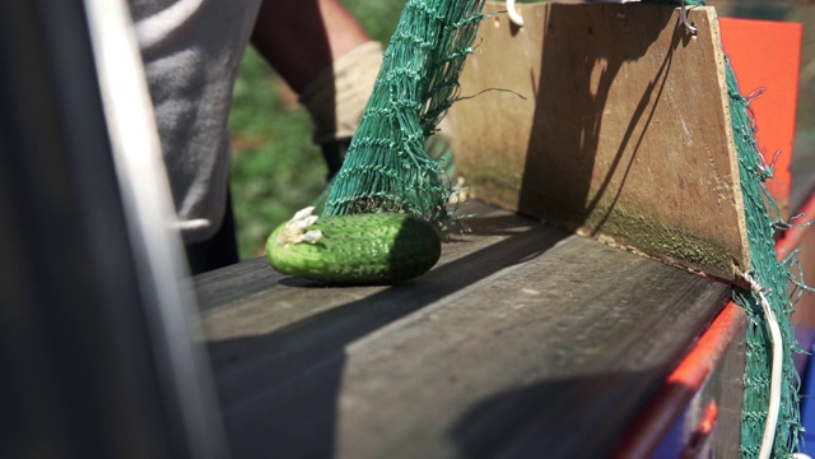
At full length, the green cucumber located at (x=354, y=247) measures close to 10.2 cm.
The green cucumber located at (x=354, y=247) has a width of 4.0 cm.
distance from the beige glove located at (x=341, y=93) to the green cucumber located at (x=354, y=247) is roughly 36.6 cm
